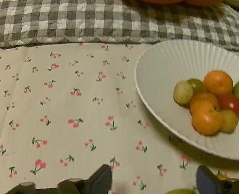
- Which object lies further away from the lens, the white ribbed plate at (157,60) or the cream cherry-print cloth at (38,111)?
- the white ribbed plate
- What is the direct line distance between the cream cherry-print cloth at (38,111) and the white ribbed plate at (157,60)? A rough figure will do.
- 17 cm
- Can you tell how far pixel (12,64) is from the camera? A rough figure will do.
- 31 cm
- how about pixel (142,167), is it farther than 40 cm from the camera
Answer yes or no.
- no
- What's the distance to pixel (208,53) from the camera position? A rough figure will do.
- 33 cm
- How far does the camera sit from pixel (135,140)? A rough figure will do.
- 23 cm
